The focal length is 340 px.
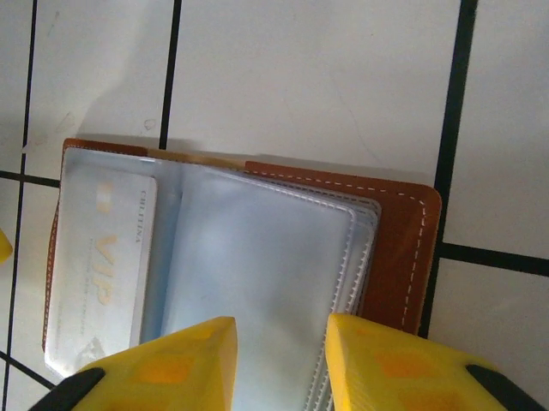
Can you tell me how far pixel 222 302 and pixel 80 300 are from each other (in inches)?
2.63

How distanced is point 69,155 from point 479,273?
0.497ft

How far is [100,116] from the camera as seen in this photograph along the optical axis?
149mm

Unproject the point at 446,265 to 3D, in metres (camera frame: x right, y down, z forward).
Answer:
(0.044, 0.015, 0.086)

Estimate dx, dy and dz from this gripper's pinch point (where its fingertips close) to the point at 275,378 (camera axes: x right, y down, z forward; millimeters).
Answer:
(-2, 15, 6)

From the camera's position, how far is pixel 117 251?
0.400ft

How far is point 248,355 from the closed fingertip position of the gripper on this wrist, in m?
0.017

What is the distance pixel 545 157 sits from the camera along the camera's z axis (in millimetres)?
77

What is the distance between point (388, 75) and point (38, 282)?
18.7 centimetres

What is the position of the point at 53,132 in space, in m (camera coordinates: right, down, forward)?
(-0.109, -0.038, 0.166)

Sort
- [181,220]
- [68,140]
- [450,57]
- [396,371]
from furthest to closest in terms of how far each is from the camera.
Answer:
1. [68,140]
2. [181,220]
3. [450,57]
4. [396,371]

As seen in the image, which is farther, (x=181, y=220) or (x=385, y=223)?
(x=181, y=220)

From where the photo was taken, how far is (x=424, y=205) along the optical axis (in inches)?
3.39

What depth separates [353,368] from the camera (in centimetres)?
6.6

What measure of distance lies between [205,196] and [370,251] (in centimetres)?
5.4

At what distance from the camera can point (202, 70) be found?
0.404ft

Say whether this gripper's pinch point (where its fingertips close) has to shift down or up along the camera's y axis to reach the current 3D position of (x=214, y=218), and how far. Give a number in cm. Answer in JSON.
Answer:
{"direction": "up", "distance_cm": 3.1}

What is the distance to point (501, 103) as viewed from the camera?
0.266 ft

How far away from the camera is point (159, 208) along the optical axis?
113mm

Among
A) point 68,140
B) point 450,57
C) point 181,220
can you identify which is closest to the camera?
point 450,57

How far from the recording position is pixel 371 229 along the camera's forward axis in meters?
0.085

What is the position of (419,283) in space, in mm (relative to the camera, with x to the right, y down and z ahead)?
(37, 19, 86)

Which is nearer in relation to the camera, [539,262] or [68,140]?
[539,262]

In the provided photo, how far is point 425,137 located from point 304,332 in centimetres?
6.2

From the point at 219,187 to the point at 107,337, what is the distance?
0.073 metres

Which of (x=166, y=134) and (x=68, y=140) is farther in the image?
(x=68, y=140)

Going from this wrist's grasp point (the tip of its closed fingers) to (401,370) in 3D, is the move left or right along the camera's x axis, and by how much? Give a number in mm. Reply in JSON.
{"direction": "right", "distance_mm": 22}
